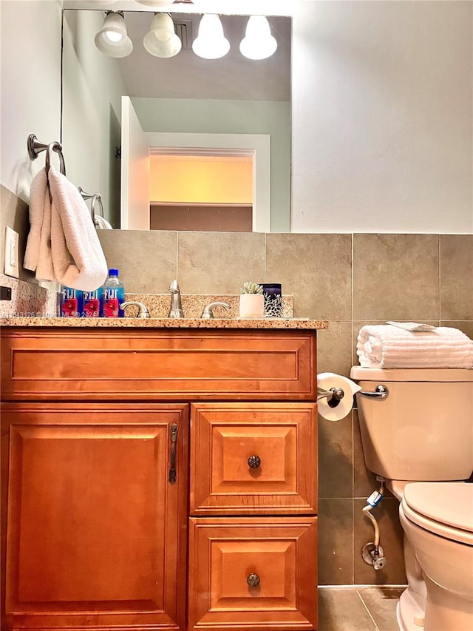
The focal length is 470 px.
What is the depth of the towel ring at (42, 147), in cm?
141.3
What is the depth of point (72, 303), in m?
1.559
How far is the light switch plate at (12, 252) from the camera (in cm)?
125.8
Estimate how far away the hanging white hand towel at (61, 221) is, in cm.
131.6
